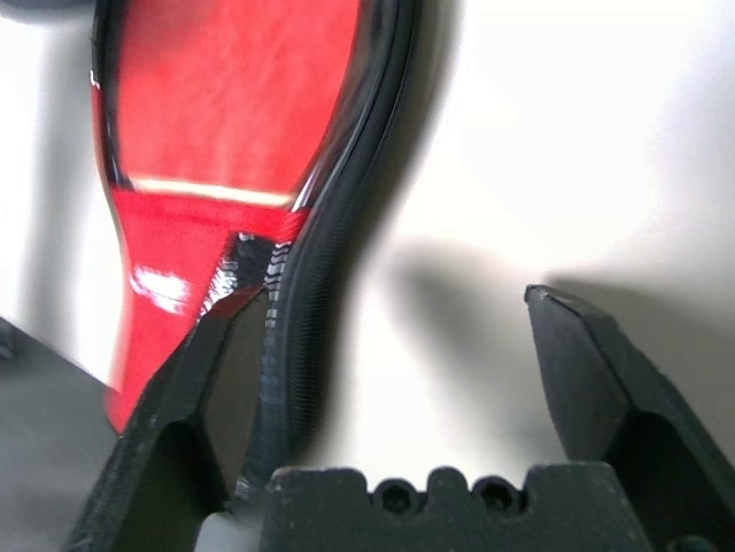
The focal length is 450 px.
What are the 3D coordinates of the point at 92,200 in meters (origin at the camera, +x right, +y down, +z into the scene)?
(-0.167, -0.046, 0.279)

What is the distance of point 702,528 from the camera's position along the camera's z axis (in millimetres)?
65

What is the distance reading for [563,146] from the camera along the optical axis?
4.42 inches

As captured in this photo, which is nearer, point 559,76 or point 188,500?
point 188,500

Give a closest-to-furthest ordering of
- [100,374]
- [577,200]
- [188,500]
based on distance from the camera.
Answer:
1. [188,500]
2. [577,200]
3. [100,374]

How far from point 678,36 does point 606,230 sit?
0.044 metres

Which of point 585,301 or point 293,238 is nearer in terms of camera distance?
point 585,301

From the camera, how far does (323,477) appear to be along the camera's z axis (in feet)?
0.208

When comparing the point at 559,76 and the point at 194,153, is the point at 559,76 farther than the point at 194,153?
No

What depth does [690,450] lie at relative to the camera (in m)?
0.068

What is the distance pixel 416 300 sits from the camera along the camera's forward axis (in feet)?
0.453

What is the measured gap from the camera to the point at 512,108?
0.120m

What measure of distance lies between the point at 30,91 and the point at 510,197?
1.257ft

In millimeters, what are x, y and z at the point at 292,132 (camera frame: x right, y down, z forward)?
(-23, -48, 153)

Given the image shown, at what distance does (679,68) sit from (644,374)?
6.8 centimetres

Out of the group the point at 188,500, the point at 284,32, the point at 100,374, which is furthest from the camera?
the point at 100,374

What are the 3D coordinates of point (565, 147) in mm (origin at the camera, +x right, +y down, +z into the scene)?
(51, -32, 112)

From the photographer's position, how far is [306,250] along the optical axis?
146mm

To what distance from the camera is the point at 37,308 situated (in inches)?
13.52

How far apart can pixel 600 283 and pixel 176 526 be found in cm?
10.2

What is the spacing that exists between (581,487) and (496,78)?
0.103m

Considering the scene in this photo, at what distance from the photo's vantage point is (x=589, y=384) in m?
0.090

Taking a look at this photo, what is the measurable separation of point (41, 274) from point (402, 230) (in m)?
0.321
